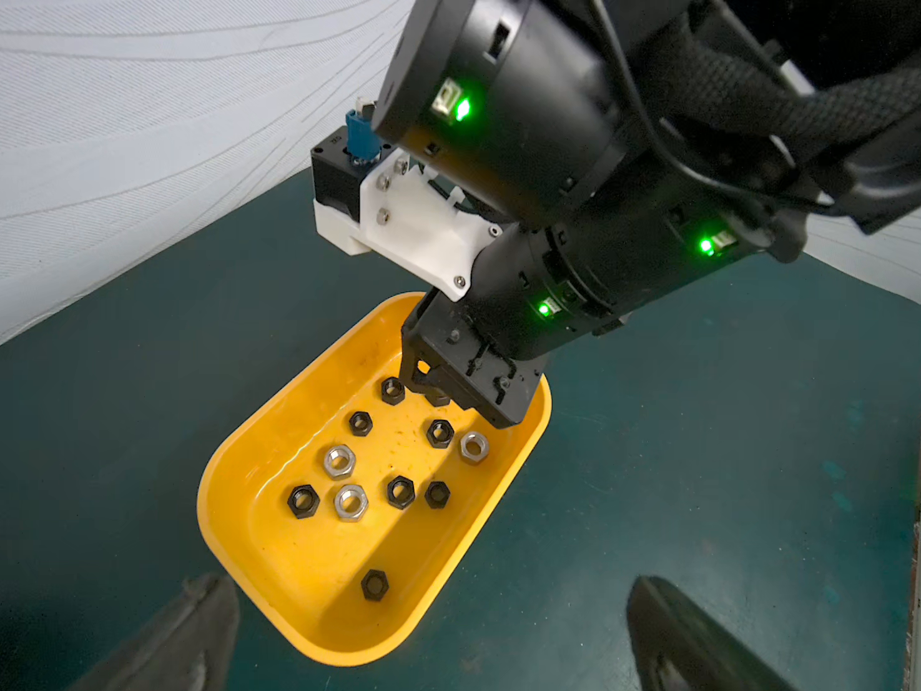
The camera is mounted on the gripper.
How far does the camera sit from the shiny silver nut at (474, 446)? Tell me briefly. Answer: In camera coordinates, the shiny silver nut at (474, 446) has a depth of 36.1 cm.
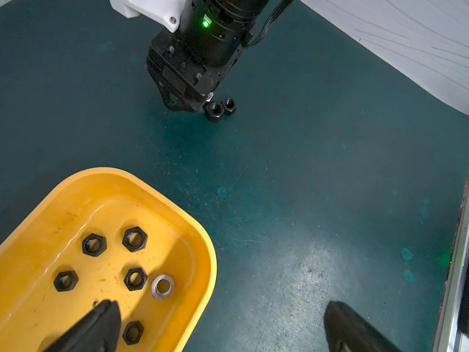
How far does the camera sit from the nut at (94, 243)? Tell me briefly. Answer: In camera coordinates, the nut at (94, 243) has a depth of 24.0 cm.
